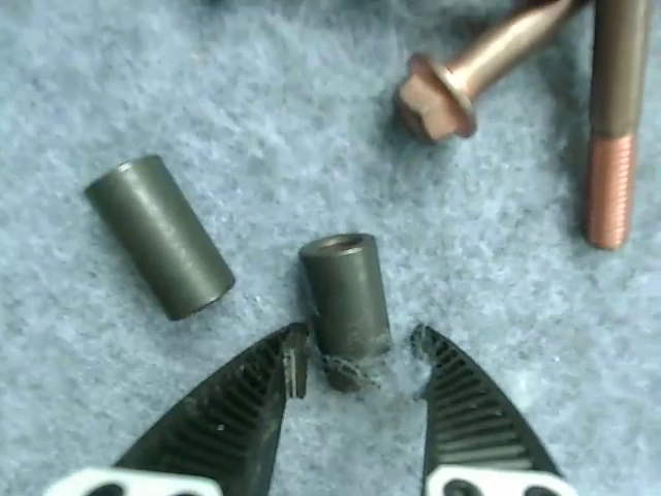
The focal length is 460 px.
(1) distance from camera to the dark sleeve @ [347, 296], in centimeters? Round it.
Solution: 10 cm
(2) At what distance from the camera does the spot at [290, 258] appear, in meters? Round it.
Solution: 0.11 m
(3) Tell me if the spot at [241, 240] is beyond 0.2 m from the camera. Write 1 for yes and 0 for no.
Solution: 0
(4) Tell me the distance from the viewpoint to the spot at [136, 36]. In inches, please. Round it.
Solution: 4 in
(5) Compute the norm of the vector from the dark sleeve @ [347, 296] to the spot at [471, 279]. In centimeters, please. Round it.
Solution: 4 cm
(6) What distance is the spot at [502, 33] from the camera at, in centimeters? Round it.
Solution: 9 cm
